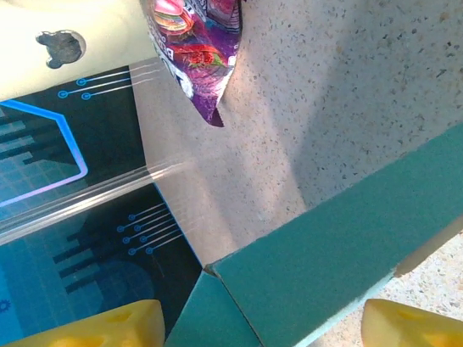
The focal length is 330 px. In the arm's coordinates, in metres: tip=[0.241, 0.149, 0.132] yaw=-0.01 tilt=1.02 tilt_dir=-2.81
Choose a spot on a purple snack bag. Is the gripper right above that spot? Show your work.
Purple snack bag: at (194, 20)
Going straight down, the gripper lands at: (262, 316)
Gap right in the image ≈ -0.231 m
Gap up in the image ≈ 0.012 m
Image right, in the arm's axes = (cos(yaw), sin(yaw)) = (cos(-0.01), sin(-0.01)) = (1.000, -0.010)
Image up, in the arm's axes = (-sin(yaw), cos(yaw)) = (0.010, 1.000)
Move = gap right × image right + gap up × image up = -0.231 × (1.000, -0.010) + 0.012 × (0.010, 1.000) = (-0.231, 0.014) m
Target = tip + move = (0.241, 0.149) + (-0.231, 0.014) = (0.010, 0.163) m
Length of the move = √((-0.231)² + 0.014²) = 0.231 m
Lined up (within 0.02 m)? 0.231 ≥ 0.02, so no
